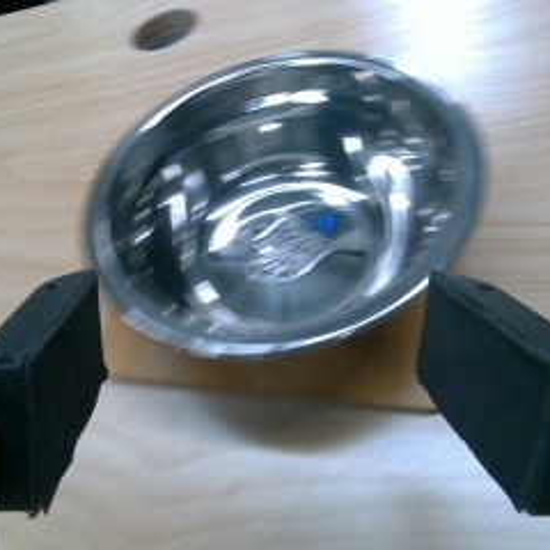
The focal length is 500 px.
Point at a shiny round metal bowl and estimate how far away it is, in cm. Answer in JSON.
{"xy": [283, 209], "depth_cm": 20.8}
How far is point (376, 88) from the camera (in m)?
0.187
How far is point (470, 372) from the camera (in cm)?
8.4
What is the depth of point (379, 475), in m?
0.155
